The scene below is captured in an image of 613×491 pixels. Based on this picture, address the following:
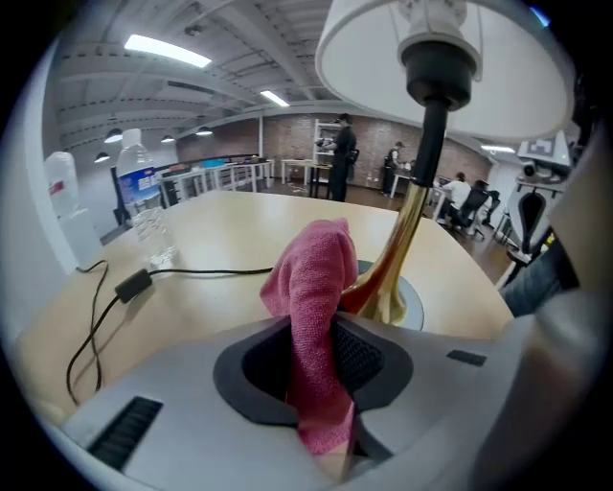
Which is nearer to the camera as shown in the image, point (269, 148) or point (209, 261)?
point (209, 261)

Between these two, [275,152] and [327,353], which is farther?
[275,152]

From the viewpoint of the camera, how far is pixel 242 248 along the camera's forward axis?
261mm

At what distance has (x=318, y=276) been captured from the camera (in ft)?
0.304

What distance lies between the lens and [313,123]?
4.003m

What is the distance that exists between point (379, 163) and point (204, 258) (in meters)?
5.268

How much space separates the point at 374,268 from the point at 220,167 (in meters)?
3.658

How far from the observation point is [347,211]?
17.97 inches

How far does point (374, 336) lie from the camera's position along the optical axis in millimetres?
61

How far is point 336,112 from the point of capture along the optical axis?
363.8 cm

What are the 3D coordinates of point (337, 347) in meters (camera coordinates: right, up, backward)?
(0.019, -0.069, -0.080)

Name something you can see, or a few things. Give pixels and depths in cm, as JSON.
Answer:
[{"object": "pink cloth", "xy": [316, 287], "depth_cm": 9.0}, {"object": "brass stem", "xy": [397, 247], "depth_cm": 10.9}]

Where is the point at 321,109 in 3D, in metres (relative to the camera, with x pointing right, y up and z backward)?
(0.399, 4.230, -3.693)

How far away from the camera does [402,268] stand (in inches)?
9.12

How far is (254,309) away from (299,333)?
103mm

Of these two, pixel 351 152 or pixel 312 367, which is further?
pixel 351 152

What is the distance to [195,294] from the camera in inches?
6.42

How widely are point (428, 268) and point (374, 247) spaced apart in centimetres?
11.7
